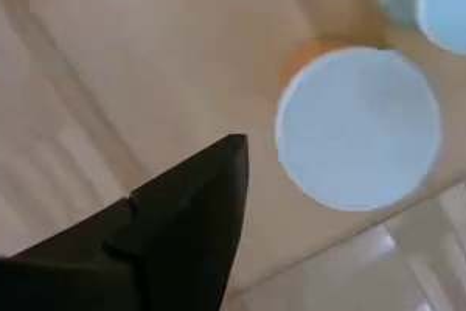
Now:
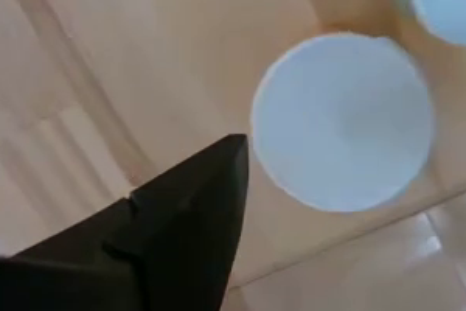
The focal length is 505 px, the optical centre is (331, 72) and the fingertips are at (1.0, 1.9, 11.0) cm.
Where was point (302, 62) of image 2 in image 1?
[324, 76]
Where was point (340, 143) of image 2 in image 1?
[359, 148]
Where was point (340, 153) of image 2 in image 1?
[359, 157]
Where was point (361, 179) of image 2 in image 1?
[377, 180]
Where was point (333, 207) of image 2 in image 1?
[346, 206]
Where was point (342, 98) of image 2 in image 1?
[360, 108]
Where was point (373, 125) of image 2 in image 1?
[388, 130]
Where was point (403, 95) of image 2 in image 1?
[412, 102]
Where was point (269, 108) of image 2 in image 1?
[295, 120]
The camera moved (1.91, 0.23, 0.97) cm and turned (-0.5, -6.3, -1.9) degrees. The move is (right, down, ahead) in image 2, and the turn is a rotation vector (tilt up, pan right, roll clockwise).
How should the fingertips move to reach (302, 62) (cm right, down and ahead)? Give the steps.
Match in image 1: (324, 76)
Lens distortion: small
Without the rotation = (324, 76) rotated by (0.5, 6.3, 1.9) degrees = (380, 72)
Parallax in x = 380 - 302 = 78 px
Pixels from centre = 380 - 331 = 49 px
Depth = (focal length × move right - pixels from centre × move ahead) / parallax = (505 × 1.91 - 49 × 0.97) / 78 = (964.55 - 47.53) / 78 = 917.02 / 78 = 11.8 cm
Right of the camera = (x - centre x) × depth / focal length = (302 - 331) × 11.8 / 505 = -0.7 cm
Down from the camera = (y - centre y) × depth / focal length = (62 - 72) × 11.8 / 505 = -0.2 cm
Offset = (right, down, depth) - fingertips = (-0.7, -0.2, 11.8) - (1.0, 1.9, 11.0) = (-1.7, -2.1, 0.8) cm
Between the fingers? no
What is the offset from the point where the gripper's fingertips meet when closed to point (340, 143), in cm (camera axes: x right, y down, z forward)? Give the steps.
Match in image 1: (359, 148)
Lens distortion: small
Without the rotation = (359, 148) rotated by (0.5, 6.3, 1.9) degrees = (413, 146)
Parallax in x = 413 - 340 = 73 px
Pixels from centre = 413 - 331 = 82 px
Depth = (focal length × move right - pixels from centre × move ahead) / parallax = (505 × 1.91 - 82 × 0.97) / 73 = (964.55 - 79.54) / 73 = 885.01 / 73 = 12.1 cm
Right of the camera = (x - centre x) × depth / focal length = (340 - 331) × 12.1 / 505 = 0.2 cm
Down from the camera = (y - centre y) × depth / focal length = (143 - 72) × 12.1 / 505 = 1.7 cm
Offset = (right, down, depth) - fingertips = (0.2, 1.7, 12.1) - (1.0, 1.9, 11.0) = (-0.8, -0.2, 1.1) cm
Between the fingers? maybe
